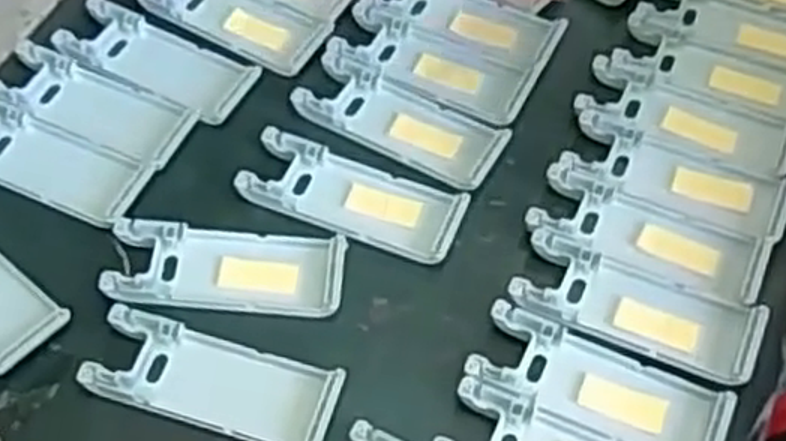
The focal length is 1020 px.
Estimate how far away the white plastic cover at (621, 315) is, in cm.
44.5
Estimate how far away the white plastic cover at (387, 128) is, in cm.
50.5
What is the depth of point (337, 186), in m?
0.476
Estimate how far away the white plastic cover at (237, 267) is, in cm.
45.7
